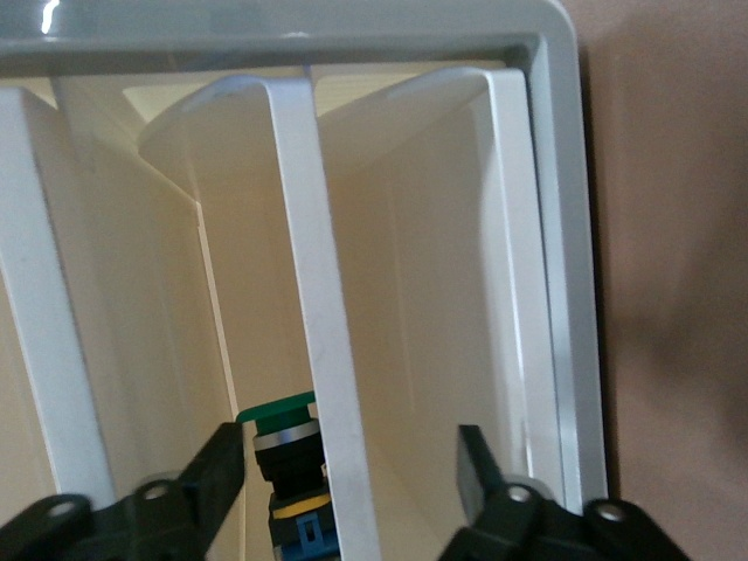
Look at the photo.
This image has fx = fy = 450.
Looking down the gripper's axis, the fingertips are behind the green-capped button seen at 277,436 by 0.019 metres.
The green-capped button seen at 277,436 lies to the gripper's left.
